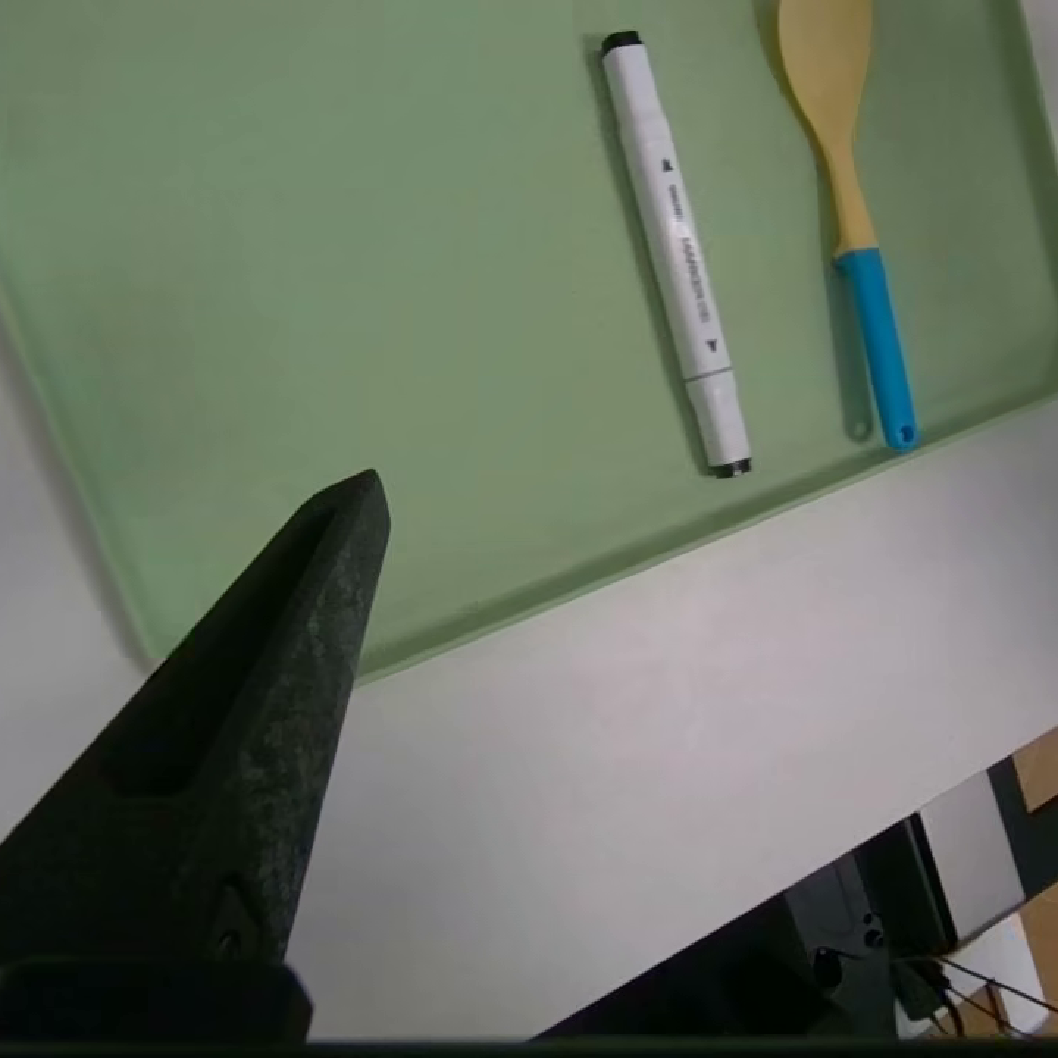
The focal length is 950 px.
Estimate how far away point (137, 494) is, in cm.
27.1
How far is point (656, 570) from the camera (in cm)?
33.9
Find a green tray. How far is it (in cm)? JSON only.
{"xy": [290, 193], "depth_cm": 28.5}
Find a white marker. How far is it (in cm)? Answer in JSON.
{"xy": [656, 174], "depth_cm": 31.6}
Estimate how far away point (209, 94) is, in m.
0.28
